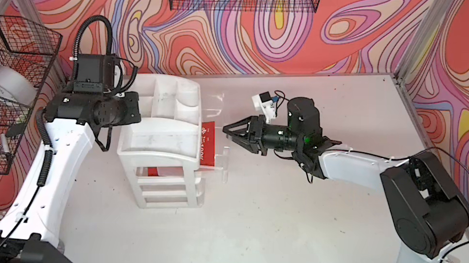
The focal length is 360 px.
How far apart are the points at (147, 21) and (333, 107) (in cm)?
65.3
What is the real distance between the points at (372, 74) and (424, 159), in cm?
79.3
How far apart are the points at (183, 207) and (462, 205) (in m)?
0.608
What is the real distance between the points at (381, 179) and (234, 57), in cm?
77.0
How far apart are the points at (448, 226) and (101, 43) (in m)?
1.042
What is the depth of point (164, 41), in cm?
116.2
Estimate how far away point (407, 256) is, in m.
0.572
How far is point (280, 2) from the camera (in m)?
1.051
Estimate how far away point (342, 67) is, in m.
1.255
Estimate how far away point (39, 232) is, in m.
0.423
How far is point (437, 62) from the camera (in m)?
1.077
